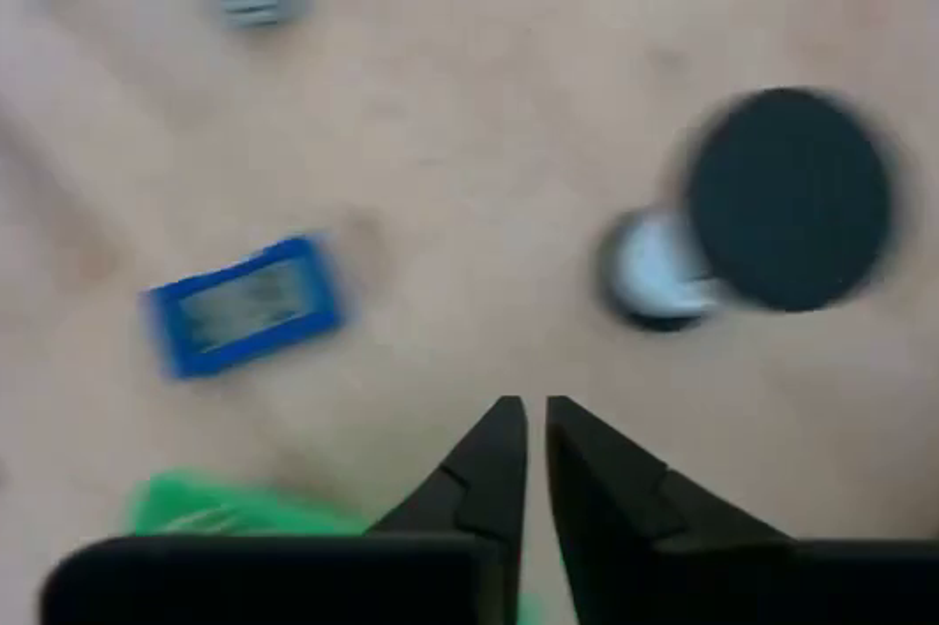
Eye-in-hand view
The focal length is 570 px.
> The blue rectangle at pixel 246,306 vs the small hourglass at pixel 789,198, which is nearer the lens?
small hourglass
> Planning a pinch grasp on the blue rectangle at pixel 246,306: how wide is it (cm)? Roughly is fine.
3
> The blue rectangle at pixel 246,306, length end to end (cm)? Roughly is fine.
6
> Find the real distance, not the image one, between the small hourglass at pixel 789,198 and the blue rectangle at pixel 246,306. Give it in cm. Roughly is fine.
17
